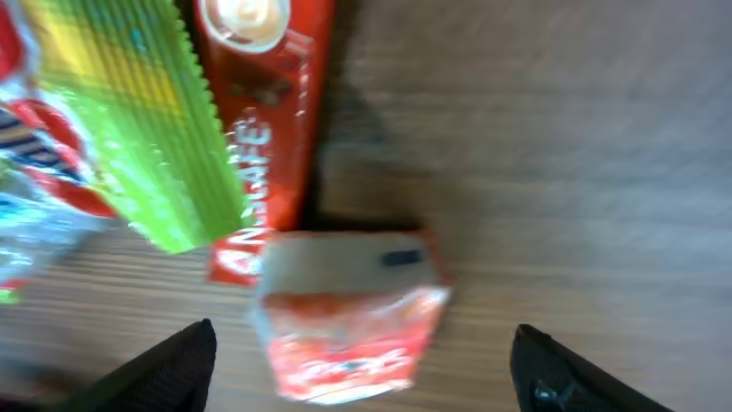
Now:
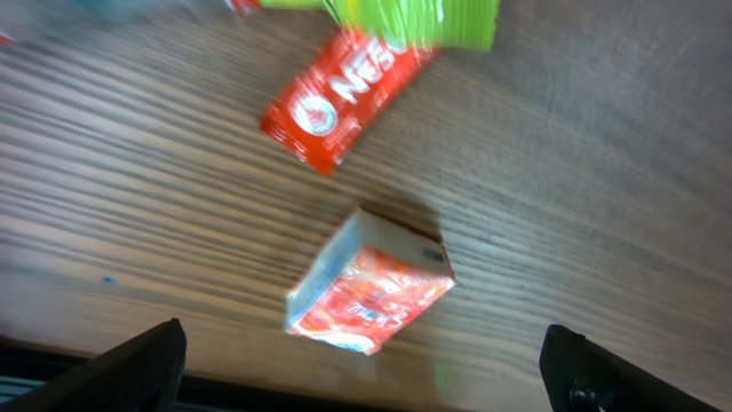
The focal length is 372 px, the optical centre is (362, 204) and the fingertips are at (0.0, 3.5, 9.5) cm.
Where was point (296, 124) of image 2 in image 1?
[234, 271]
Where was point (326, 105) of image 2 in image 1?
[243, 254]
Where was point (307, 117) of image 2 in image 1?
[237, 265]
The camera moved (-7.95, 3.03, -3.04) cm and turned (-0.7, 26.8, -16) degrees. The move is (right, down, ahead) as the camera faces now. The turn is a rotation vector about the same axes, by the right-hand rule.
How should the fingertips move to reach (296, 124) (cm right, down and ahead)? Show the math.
Match in image 1: (234, 271)
Lens distortion: small
Without the rotation = (234, 271) rotated by (0.7, -26.8, 16) degrees = (-38, 208)
Disparity in x = -38 - 296 = -334 px
Pixels from centre = -38 - 362 = -400 px
Depth = (focal length * move right - pixels from centre * move ahead) / disparity = (372 * (-7.95) - (-400) * (-3.04)) / (-334) = (-2957.4 - 1216) / (-334) = -4173.4 / (-334) = 12.5 cm
Right of the camera = (x - centre x) * depth / focal length = (296 - 362) * 12.5 / 372 = -2.2 cm
Down from the camera = (y - centre y) * depth / focal length = (124 - 204) * 12.5 / 372 = -2.7 cm
Offset = (right, down, depth) - fingertips = (-2.2, -2.7, 12.5) - (0.0, 3.5, 9.5) = (-2.2, -6.2, 3.0) cm
Between the fingers? no
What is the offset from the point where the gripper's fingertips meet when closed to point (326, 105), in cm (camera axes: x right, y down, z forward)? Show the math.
Match in image 1: (243, 254)
Lens distortion: small
Without the rotation = (243, 254) rotated by (0.7, -26.8, 16) degrees = (-15, 189)
Disparity in x = -15 - 326 = -341 px
Pixels from centre = -15 - 362 = -377 px
Depth = (focal length * move right - pixels from centre * move ahead) / disparity = (372 * (-7.95) - (-377) * (-3.04)) / (-341) = (-2957.4 - 1146.08) / (-341) = -4103.48 / (-341) = 12.0 cm
Right of the camera = (x - centre x) * depth / focal length = (326 - 362) * 12.0 / 372 = -1.2 cm
Down from the camera = (y - centre y) * depth / focal length = (105 - 204) * 12.0 / 372 = -3.2 cm
Offset = (right, down, depth) - fingertips = (-1.2, -3.2, 12.0) - (0.0, 3.5, 9.5) = (-1.2, -6.7, 2.5) cm
Between the fingers? no
